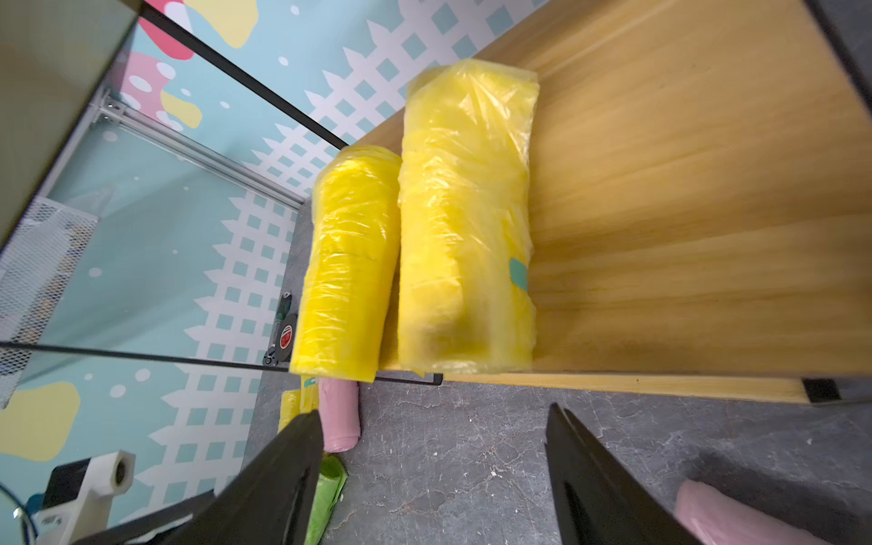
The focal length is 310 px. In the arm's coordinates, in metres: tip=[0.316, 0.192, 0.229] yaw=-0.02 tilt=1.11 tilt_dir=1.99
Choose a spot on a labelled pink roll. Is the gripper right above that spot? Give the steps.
Labelled pink roll: at (337, 392)
Spot straight below the gripper: (610, 438)
Offset right in the picture ≈ -0.315 m
Offset up in the picture ≈ 0.049 m
Picture right, in the arm's axes = (cos(yaw), sin(yaw)) = (cos(-0.02), sin(-0.02)) = (1.000, -0.020)
Picture up, in the arm's axes = (-sin(yaw), cos(yaw)) = (0.020, 1.000)
Move = offset right × picture right + offset up × picture up = -0.315 × (1.000, -0.020) + 0.049 × (0.020, 1.000) = (-0.314, 0.055) m
New position = tip + move = (0.316, 0.192) + (-0.314, 0.055) = (0.002, 0.247) m
Length of the move = √((-0.314)² + 0.055²) = 0.319 m
Lined up (within 0.02 m)? 0.319 ≥ 0.02, so no
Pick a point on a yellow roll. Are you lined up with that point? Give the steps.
Yellow roll: at (355, 210)
Spot straight below the gripper: (610, 438)
Offset right in the picture ≈ -0.054 m
Offset up in the picture ≈ 0.107 m
Picture right, in the arm's axes = (cos(yaw), sin(yaw)) = (cos(-0.02), sin(-0.02)) = (1.000, -0.020)
Picture up, in the arm's axes = (-sin(yaw), cos(yaw)) = (0.020, 1.000)
Move = offset right × picture right + offset up × picture up = -0.054 × (1.000, -0.020) + 0.107 × (0.020, 1.000) = (-0.052, 0.108) m
New position = tip + move = (0.316, 0.192) + (-0.052, 0.108) = (0.264, 0.300) m
Length of the move = √((-0.052)² + 0.108²) = 0.120 m
Lined up (within 0.02 m)? 0.120 ≥ 0.02, so no
